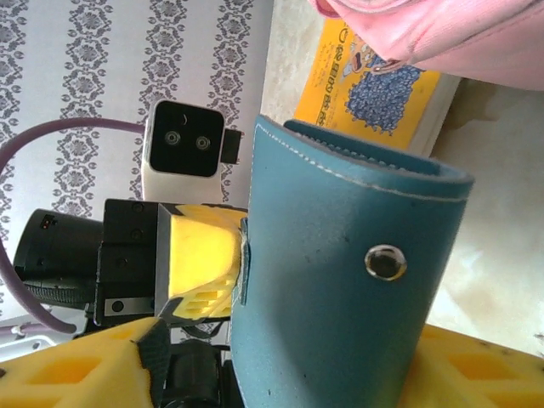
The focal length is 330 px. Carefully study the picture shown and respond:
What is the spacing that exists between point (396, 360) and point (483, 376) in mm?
24

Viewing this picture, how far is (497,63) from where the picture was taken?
12.5cm

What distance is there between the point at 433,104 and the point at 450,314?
12.8 centimetres

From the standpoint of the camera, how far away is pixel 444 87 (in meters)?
0.201

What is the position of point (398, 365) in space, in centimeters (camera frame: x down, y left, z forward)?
(3.1, -2.4, 6.4)

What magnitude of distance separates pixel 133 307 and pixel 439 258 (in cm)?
17.6

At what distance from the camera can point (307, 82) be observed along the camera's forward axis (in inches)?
14.72

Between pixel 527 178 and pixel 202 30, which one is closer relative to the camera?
pixel 527 178

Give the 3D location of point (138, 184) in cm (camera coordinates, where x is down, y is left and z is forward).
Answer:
(-4.1, 27.6, 68.0)

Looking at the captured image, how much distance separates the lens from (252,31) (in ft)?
2.374

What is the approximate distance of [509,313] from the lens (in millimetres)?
163

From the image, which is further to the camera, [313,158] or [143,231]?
[143,231]

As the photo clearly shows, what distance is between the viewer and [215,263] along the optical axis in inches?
5.41

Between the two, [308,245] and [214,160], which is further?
[214,160]

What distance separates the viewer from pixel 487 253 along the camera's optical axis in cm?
17.8

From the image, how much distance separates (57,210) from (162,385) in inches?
26.49

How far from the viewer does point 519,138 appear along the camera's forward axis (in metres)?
0.167

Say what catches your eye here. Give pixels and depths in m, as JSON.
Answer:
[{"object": "blue pouch", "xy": [340, 281], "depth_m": 0.063}, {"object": "yellow book", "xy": [374, 94], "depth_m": 0.257}]
